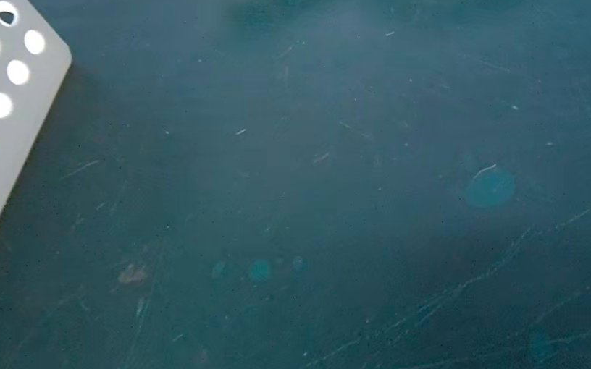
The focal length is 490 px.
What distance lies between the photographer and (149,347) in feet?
0.614

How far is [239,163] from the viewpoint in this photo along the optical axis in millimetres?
212

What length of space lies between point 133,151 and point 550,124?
171 millimetres

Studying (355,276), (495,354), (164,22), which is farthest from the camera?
(164,22)

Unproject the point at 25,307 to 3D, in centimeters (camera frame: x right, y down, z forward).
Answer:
(-8.6, 3.8, 20.8)

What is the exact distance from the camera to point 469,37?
208 millimetres

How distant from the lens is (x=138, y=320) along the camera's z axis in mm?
193

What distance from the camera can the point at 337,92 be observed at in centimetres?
21.5

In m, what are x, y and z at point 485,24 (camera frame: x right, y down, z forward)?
(0.087, -0.070, 0.209)

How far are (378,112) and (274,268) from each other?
7.1cm

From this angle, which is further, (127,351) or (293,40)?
(293,40)

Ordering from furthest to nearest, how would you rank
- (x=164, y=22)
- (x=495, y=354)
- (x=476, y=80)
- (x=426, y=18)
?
(x=164, y=22) → (x=426, y=18) → (x=476, y=80) → (x=495, y=354)

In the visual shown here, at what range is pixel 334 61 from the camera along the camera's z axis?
224 millimetres

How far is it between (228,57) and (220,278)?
3.90 inches

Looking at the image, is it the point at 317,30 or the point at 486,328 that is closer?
the point at 486,328

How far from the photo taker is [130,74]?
252 millimetres

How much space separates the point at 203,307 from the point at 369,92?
9.9cm

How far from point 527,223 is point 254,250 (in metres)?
0.100

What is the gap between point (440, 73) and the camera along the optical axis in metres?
0.204

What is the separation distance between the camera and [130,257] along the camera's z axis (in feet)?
0.674

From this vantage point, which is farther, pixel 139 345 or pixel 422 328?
pixel 139 345

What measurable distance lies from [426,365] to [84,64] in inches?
7.91

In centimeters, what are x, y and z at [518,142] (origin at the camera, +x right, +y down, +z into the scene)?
(8.7, -1.5, 17.8)
